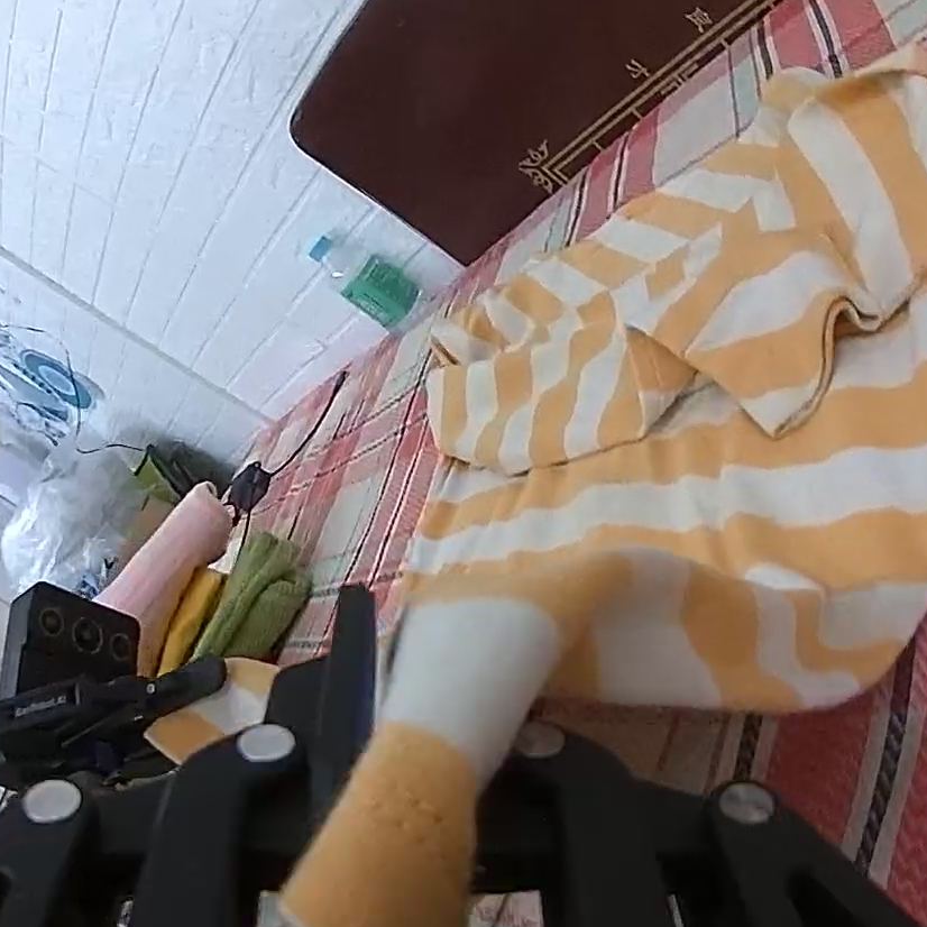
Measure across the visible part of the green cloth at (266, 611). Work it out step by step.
Actual size ≈ 6.6 cm
Edge pixels: (222, 590), (291, 623)
Size in pixels = √((291 − 222)² + (623 − 590)²) = 76 px
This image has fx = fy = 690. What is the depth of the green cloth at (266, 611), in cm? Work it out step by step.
Depth = focal length × actual size / size in pixels = 690 × 6.6 / 76 = 59.9 cm
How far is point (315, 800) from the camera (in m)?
0.075
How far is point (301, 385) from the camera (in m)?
1.143
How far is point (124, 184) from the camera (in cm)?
86.0
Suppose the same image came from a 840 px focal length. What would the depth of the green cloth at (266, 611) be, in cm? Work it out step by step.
Depth = focal length × actual size / size in pixels = 840 × 6.6 / 76 = 72.9 cm
